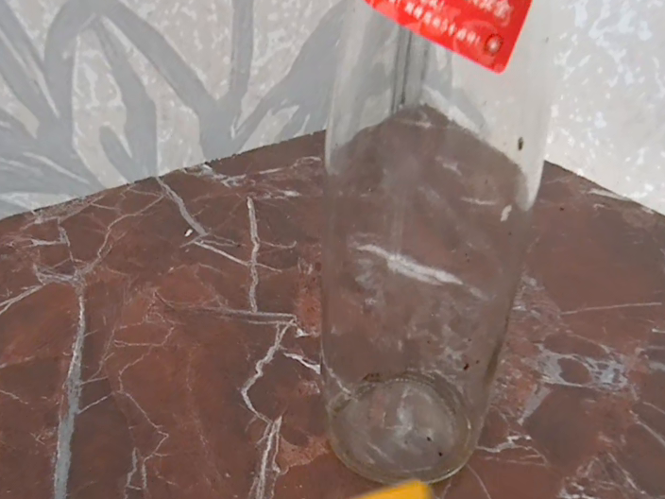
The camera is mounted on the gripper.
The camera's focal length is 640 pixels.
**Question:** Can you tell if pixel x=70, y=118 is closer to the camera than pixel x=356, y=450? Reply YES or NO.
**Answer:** NO

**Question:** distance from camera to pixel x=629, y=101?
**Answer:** Approximately 516 mm

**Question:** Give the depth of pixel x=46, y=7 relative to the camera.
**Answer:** Approximately 508 mm

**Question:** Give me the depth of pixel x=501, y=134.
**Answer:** Approximately 203 mm

